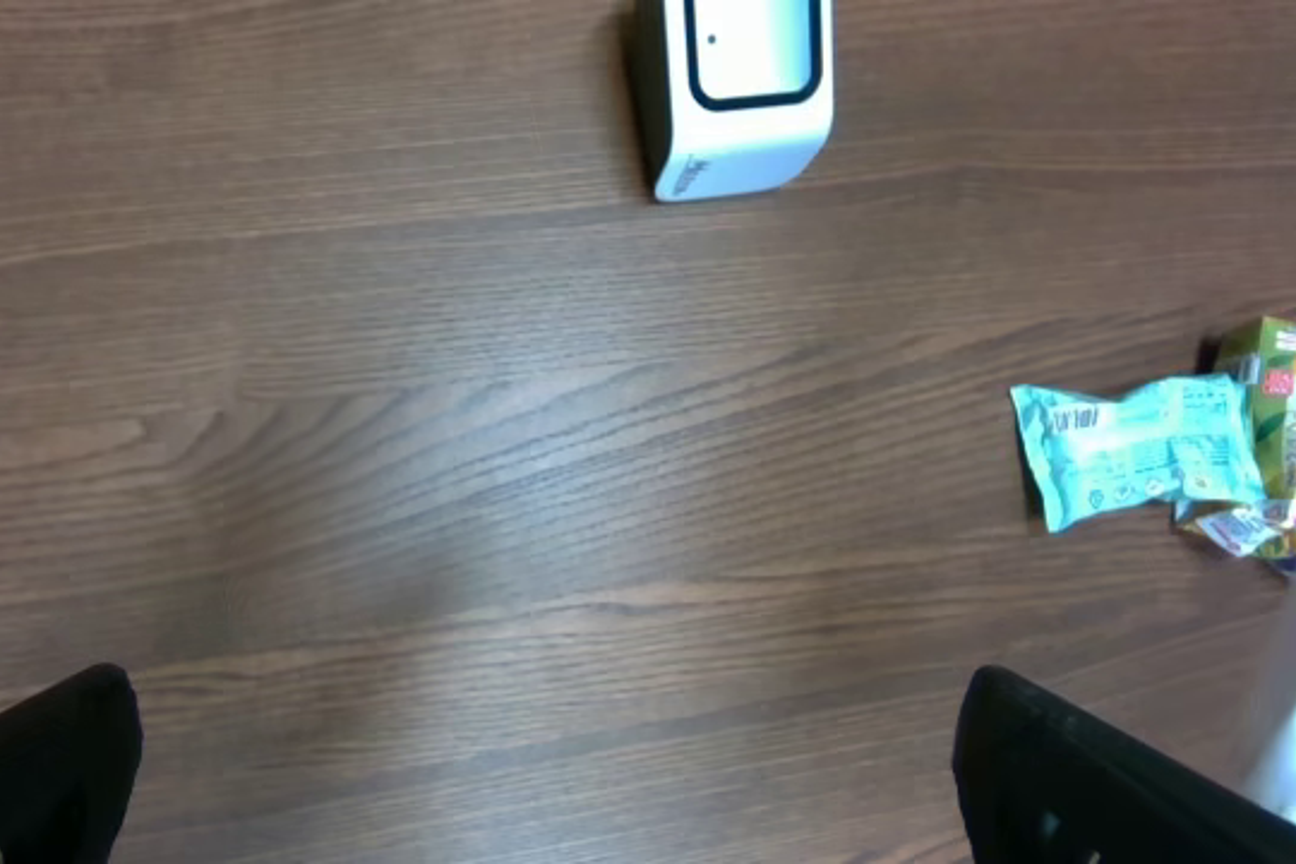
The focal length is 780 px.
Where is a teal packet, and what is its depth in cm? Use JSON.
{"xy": [1150, 445], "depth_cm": 46.6}
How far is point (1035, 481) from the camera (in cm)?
46.4
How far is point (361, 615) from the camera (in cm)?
39.7
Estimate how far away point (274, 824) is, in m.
0.382
